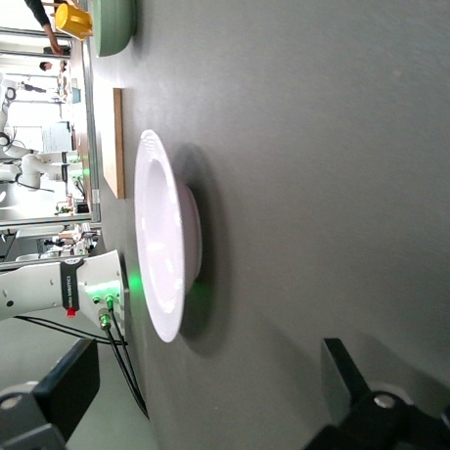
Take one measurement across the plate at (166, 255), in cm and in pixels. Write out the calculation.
Physical size ≈ 17.3 cm
Edges: (159, 139), (177, 333)
Size in pixels = √((177 - 159)² + (333 - 139)²) = 195 px
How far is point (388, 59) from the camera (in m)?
0.143
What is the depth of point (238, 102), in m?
0.266
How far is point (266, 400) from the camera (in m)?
0.259
